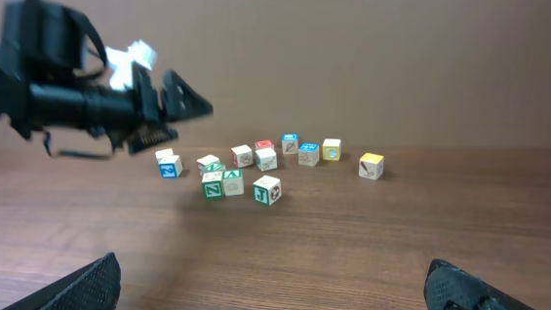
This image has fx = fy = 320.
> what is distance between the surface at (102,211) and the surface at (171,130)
16.4 cm
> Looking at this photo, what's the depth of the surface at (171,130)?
48.6 cm
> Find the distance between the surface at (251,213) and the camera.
44.9 cm
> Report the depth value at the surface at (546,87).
51.5 cm
